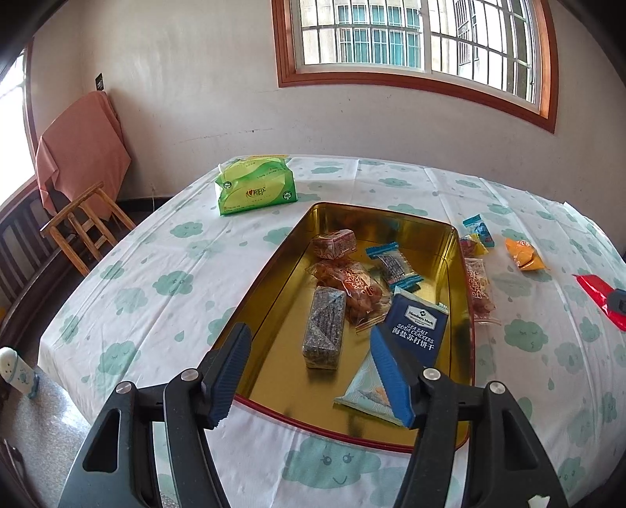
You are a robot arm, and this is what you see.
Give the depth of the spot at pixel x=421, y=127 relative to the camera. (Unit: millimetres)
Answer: 963 mm
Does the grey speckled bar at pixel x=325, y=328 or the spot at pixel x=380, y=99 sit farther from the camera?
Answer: the spot at pixel x=380, y=99
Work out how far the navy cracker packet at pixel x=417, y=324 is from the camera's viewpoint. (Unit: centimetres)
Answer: 18.6 cm
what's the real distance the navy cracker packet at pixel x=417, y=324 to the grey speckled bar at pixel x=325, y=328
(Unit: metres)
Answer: 0.081 m
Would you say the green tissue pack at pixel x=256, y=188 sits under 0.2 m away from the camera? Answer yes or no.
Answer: no
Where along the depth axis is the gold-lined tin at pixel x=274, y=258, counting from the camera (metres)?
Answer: 0.220 m
